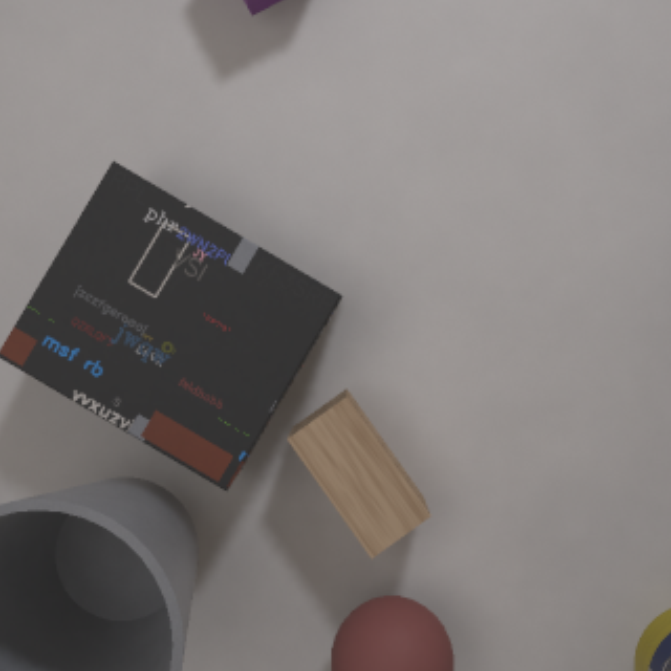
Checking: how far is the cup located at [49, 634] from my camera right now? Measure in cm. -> 30.6 cm
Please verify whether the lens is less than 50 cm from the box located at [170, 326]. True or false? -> true
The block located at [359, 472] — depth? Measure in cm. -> 29.9 cm
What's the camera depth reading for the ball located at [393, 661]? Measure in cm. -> 29.0 cm
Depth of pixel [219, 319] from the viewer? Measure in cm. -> 29.0 cm
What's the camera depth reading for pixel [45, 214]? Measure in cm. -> 32.9 cm
